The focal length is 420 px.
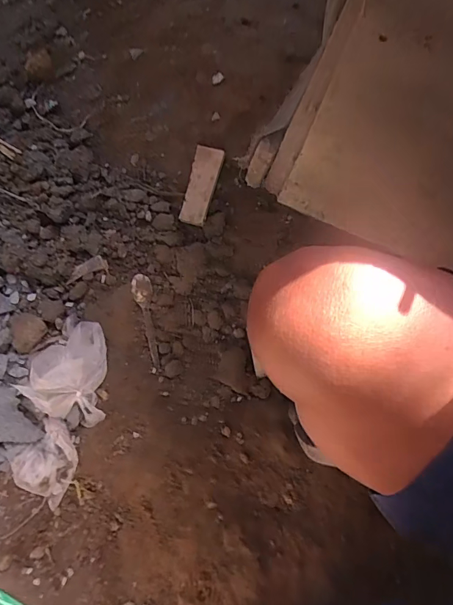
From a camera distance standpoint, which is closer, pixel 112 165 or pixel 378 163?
pixel 378 163

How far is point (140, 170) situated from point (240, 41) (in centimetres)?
24.5

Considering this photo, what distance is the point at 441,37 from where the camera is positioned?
1.021 feet

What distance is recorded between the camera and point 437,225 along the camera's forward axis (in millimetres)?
494

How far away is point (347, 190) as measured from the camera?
498mm

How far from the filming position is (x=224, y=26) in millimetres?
661

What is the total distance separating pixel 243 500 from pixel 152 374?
0.217 meters

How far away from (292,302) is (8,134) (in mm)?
669

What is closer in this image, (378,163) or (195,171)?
(378,163)

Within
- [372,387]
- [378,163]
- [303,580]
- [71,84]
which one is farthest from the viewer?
[71,84]

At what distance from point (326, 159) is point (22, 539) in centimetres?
61.1

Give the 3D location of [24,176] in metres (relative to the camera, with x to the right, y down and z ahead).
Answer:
(-0.314, -0.195, 0.657)

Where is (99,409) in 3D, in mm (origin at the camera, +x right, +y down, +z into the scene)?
(-180, 152, 603)

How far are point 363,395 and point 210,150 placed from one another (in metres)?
0.510

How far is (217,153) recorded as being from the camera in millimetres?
641

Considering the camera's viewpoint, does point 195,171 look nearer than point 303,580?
No

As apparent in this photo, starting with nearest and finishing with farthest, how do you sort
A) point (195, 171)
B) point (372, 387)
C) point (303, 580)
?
point (372, 387)
point (303, 580)
point (195, 171)

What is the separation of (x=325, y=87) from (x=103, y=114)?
0.415 metres

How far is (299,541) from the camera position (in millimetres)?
566

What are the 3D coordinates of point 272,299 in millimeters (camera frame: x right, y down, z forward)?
(27, -2, 251)

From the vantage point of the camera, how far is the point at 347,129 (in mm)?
411

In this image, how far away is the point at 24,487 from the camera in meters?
0.581

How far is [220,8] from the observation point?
26.30 inches
